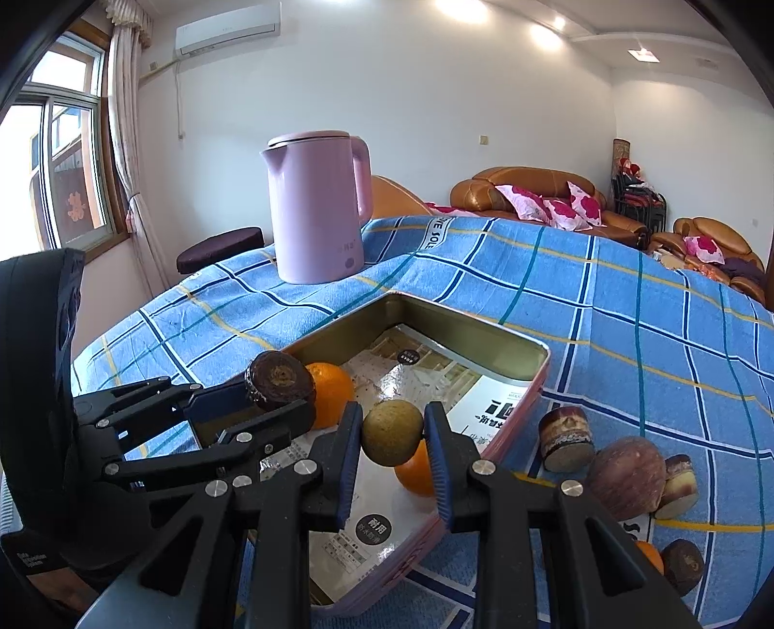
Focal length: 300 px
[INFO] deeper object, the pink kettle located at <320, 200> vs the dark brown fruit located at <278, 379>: pink kettle
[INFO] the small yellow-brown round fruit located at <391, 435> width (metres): 0.022
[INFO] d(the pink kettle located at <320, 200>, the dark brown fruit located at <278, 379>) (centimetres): 28.8
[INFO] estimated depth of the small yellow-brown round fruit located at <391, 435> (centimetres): 10.4
